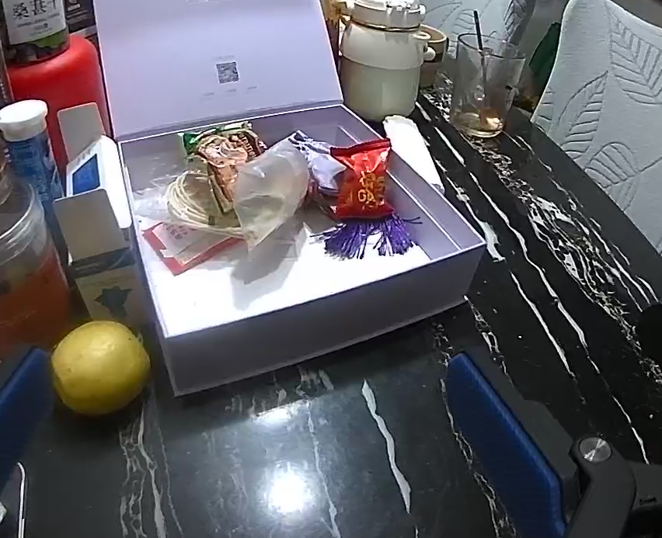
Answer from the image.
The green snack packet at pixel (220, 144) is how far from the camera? About 0.359 m.
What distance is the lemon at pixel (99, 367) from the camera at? About 0.232 m.
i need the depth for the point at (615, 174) About 0.529 m.
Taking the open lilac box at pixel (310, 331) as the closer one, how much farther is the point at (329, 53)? About 0.151 m.
